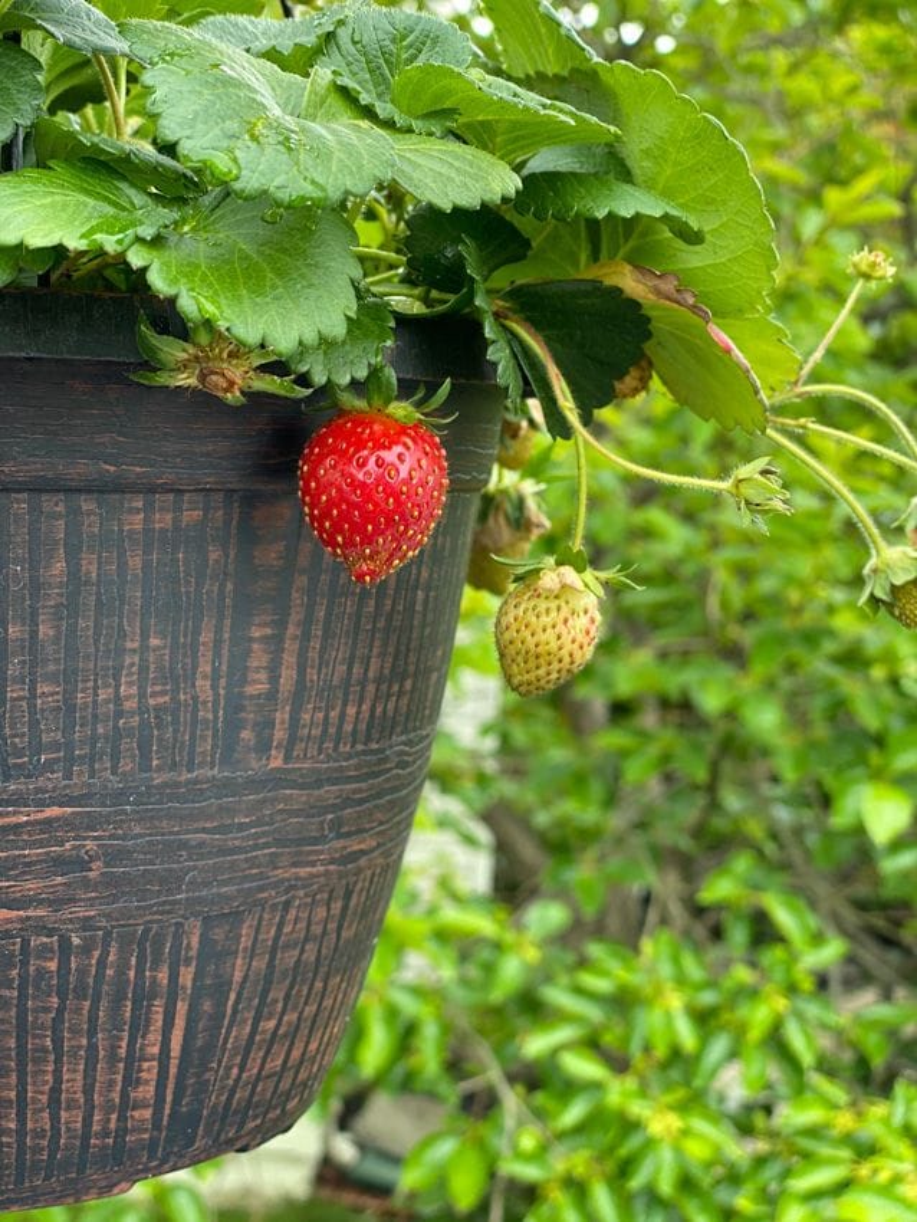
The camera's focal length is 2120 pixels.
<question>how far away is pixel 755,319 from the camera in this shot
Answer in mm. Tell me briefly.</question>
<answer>In this image, the depth of pixel 755,319 is roughly 415mm.</answer>
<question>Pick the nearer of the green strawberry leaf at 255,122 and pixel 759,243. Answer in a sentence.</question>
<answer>Of the two, the green strawberry leaf at 255,122 and pixel 759,243, the one nearest the camera is the green strawberry leaf at 255,122.</answer>
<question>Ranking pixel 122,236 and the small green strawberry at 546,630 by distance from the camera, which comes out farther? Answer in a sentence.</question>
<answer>Of pixel 122,236 and the small green strawberry at 546,630, the one sitting further away is the small green strawberry at 546,630.</answer>
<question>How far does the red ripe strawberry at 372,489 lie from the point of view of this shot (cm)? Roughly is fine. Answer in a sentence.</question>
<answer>The range from the camera to the red ripe strawberry at 372,489 is 36cm.</answer>
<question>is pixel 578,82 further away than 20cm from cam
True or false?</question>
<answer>true</answer>
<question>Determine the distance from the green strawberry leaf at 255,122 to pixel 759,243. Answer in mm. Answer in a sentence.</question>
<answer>The vector from the green strawberry leaf at 255,122 to pixel 759,243 has a length of 106mm.</answer>
